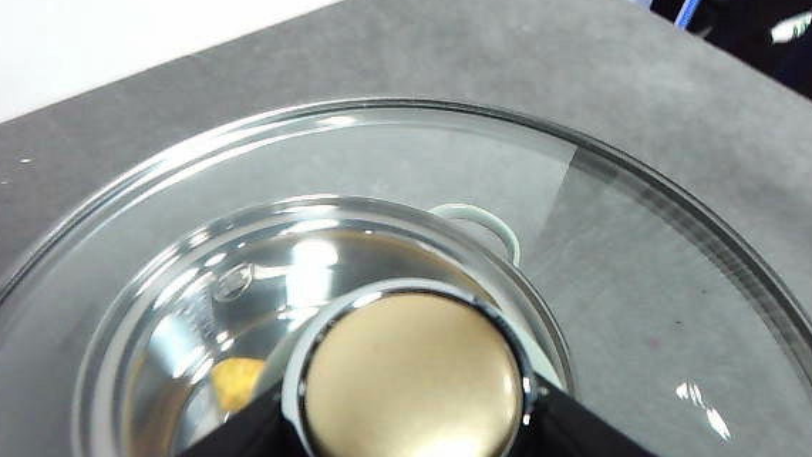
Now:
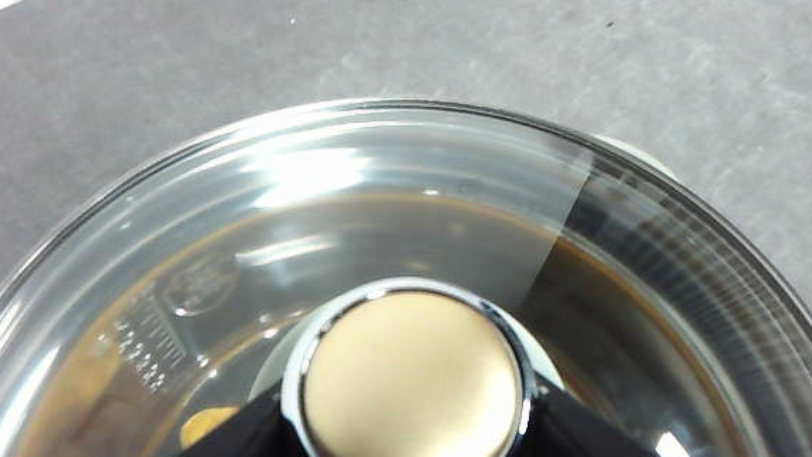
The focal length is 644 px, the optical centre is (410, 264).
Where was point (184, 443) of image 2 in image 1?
[224, 358]
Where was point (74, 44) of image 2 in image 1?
[115, 131]
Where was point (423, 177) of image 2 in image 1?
[365, 218]
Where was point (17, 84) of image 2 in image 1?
[72, 157]
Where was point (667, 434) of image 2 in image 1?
hidden
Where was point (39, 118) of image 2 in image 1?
[89, 181]
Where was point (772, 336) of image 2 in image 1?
[538, 299]
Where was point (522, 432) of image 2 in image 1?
moved
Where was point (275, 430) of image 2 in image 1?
on the gripper
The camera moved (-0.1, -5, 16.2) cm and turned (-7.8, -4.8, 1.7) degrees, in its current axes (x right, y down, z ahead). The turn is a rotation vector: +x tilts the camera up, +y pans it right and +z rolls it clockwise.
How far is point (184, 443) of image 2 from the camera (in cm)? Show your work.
Match in image 1: (224, 358)
Lens distortion: small
Without the rotation = (224, 358) rotated by (7.8, 4.8, -1.7) degrees = (284, 273)
Parallax in y = 273 − 443 = -170 px
Pixels from centre = 273 − 264 = 9 px
Depth = (focal length × move down − pixels from centre × move ahead) / parallax = (644 × (-5) − 9 × 16.2) / (-170) = (-3220 − 145.8) / (-170) = -3365.8 / (-170) = 19.8 cm
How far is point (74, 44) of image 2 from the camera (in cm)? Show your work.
Match in image 1: (115, 131)
Lens distortion: small
Without the rotation = (115, 131) rotated by (7.8, 4.8, -1.7) degrees = (164, 51)
Parallax in x = 164 − 74 = 90 px
Pixels from centre = 164 − 410 = -246 px
Depth = (focal length × move right − pixels from centre × move ahead) / parallax = (644 × (-0.1) − (-246) × 16.2) / 90 = (-64.4 − (-3985.2)) / 90 = 3920.8 / 90 = 43.6 cm
